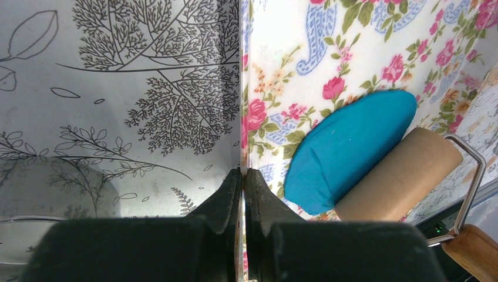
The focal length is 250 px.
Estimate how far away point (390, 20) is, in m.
0.14
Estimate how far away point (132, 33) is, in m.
0.09
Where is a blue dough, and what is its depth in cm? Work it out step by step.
Pixel: (343, 148)
Endpoints: (291, 200), (400, 90)
Size in the image = sqrt((400 - 291)**2 + (200 - 90)**2) = 155 px
True size ~ 10.8 cm
Distance = focal length * true size / size in the image = 250 * 10.8 / 155 = 17.4 cm
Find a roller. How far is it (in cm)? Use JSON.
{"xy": [424, 158], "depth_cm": 18.4}
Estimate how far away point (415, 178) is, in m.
0.18
